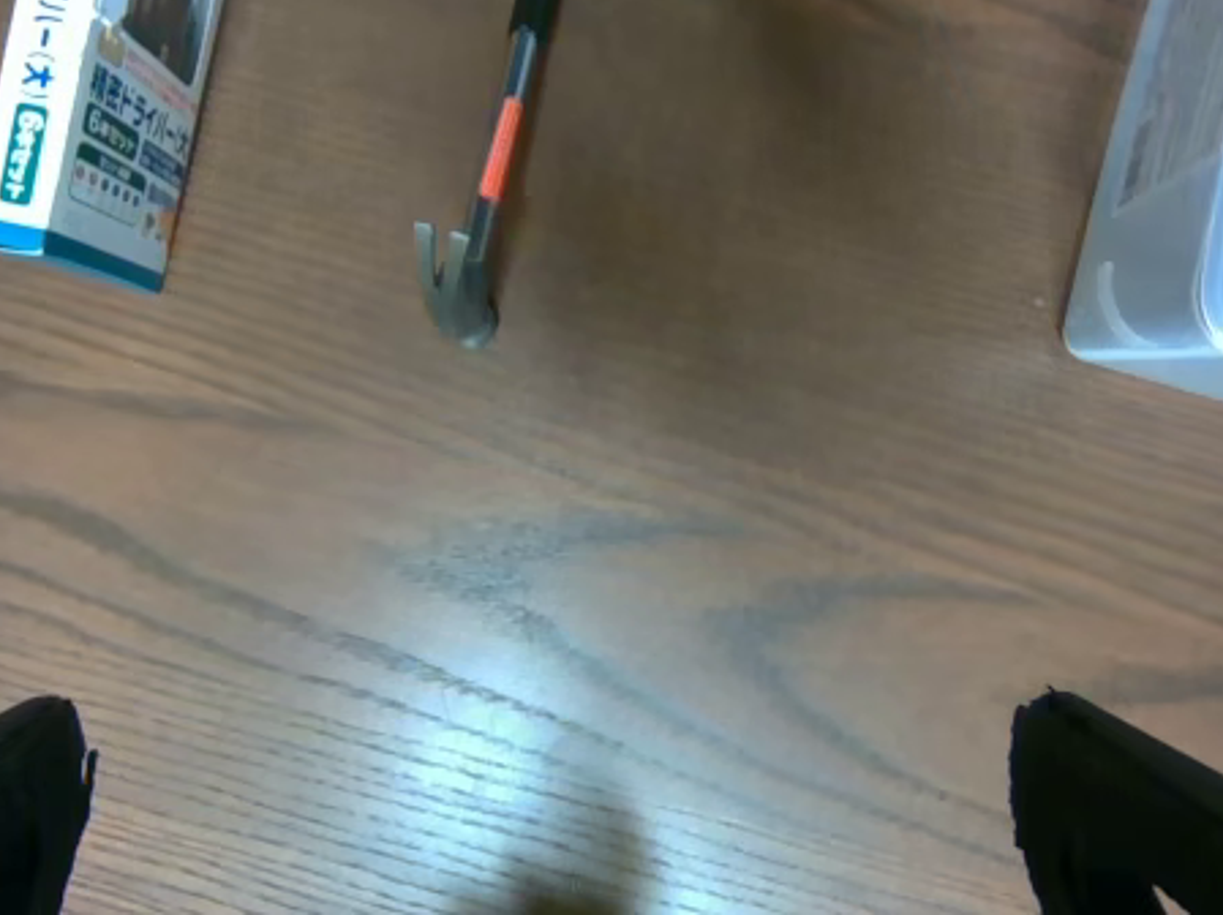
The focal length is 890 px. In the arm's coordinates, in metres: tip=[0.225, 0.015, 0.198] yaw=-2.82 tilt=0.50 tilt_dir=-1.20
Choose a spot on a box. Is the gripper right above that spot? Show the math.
Box: pixel (83, 181)
Spot straight below the gripper: (588, 550)
Error right in the image ≈ -0.144 m
Error up in the image ≈ 0.108 m
Image right, in the arm's axes = (cos(yaw), sin(yaw)) = (cos(-2.82), sin(-2.82)) = (-0.949, -0.316)
Image up, in the arm's axes = (-sin(yaw), cos(yaw)) = (0.316, -0.949)
Move = error right × image right + error up × image up = -0.144 × (-0.949, -0.316) + 0.108 × (0.316, -0.949) = (0.171, -0.057) m
Goal = tip + move = (0.225, 0.015) + (0.171, -0.057) = (0.396, -0.042) m
Length of the move = √(0.171² + (-0.057)²) = 0.180 m
Lined up (within 0.02 m)? 0.180 ≥ 0.02, so no
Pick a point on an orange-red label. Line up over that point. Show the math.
Orange-red label: pixel (494, 178)
Spot straight below the gripper: (588, 550)
Error right in the image ≈ -0.030 m
Error up in the image ≈ 0.119 m
Image right, in the arm's axes = (cos(yaw), sin(yaw)) = (cos(-2.82), sin(-2.82)) = (-0.949, -0.316)
Image up, in the arm's axes = (-sin(yaw), cos(yaw)) = (0.316, -0.949)
Move = error right × image right + error up × image up = -0.030 × (-0.949, -0.316) + 0.119 × (0.316, -0.949) = (0.066, -0.103) m
Goal = tip + move = (0.225, 0.015) + (0.066, -0.103) = (0.291, -0.088) m
Length of the move = √(0.066² + (-0.103)²) = 0.122 m
Lined up to begin with (within 0.02 m)? 0.122 ≥ 0.02, so no
